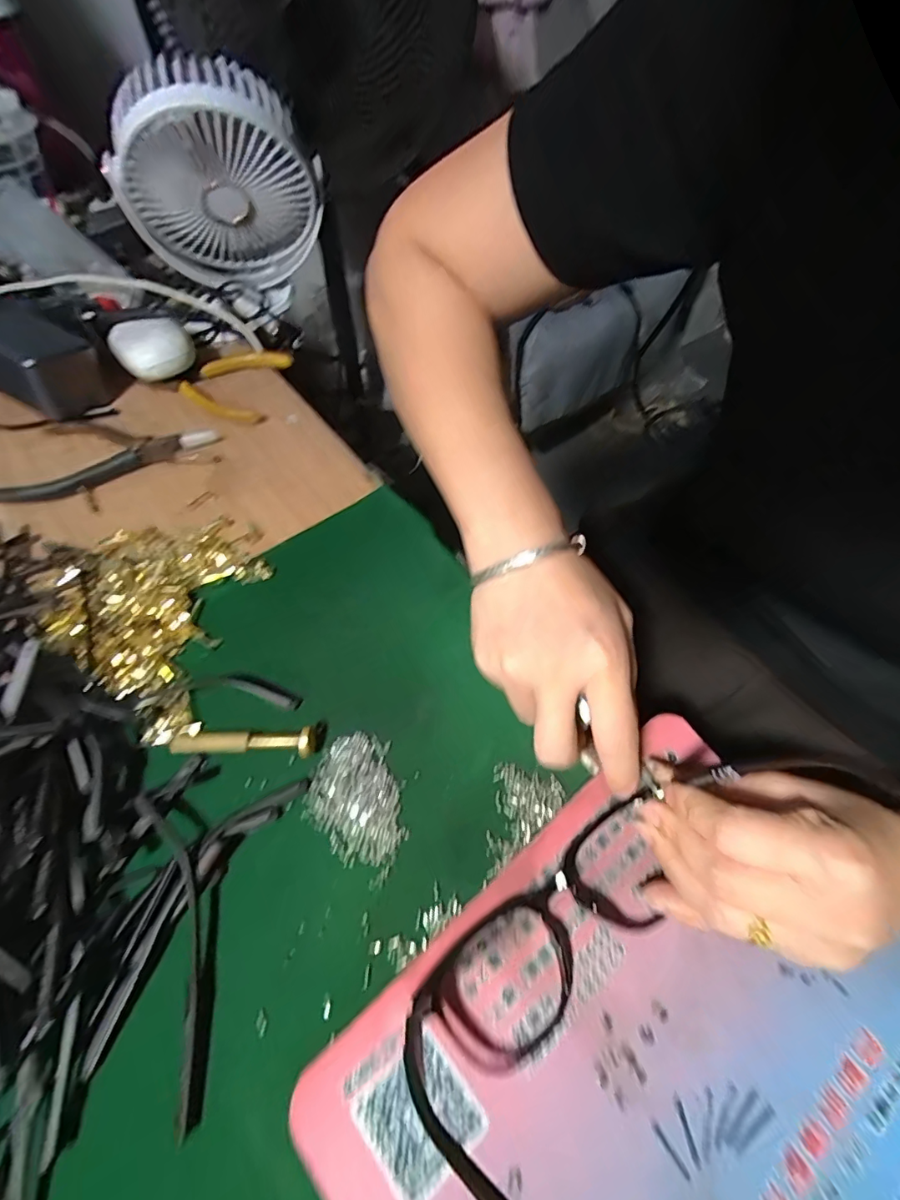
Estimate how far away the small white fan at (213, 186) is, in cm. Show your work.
Edge pixels: (214, 57), (214, 289)
Real size parallel to the image plane ≈ 21.0 cm
Apparent size = 289 - 57 = 232 px
Focal length ≈ 490 px
Depth = focal length × real size / apparent size = 490 × 21.0 / 232 = 44.4 cm
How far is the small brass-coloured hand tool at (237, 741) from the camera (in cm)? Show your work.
Edge pixels: (168, 749), (324, 739)
Real size parallel to the image plane ≈ 8.3 cm
Apparent size = √((324 - 168)² + (749 - 739)²) = 156 px
Depth = focal length × real size / apparent size = 490 × 8.3 / 156 = 26.1 cm
